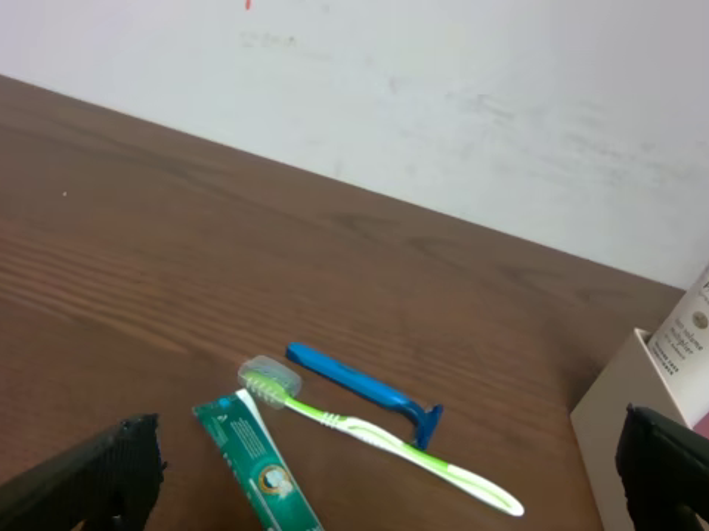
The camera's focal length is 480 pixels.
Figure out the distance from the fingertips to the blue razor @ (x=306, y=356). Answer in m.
0.238 meters

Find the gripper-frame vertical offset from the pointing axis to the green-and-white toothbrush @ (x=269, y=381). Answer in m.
Down 0.123 meters

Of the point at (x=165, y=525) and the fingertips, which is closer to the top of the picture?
The fingertips

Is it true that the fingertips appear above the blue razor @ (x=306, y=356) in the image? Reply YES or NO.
NO

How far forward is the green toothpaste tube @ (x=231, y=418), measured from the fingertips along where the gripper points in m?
0.134 meters

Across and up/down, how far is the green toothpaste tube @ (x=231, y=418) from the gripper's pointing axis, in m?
Left 0.083 meters / down 0.123 meters

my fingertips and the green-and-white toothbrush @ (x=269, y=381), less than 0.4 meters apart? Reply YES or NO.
YES

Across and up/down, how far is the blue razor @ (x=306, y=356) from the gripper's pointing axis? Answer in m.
Left 0.050 meters / down 0.126 meters

